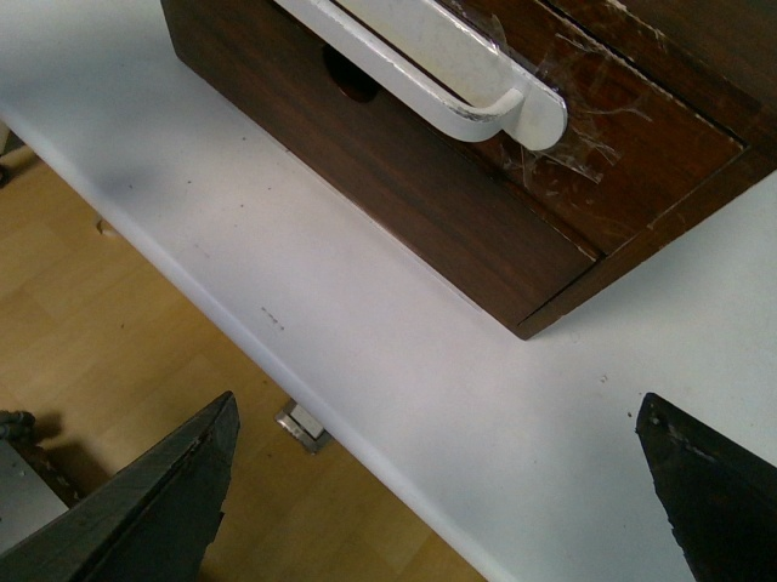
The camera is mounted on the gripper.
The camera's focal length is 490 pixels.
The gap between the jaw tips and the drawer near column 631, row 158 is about 148 millimetres.
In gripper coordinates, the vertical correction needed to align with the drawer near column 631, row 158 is 22 millimetres up.
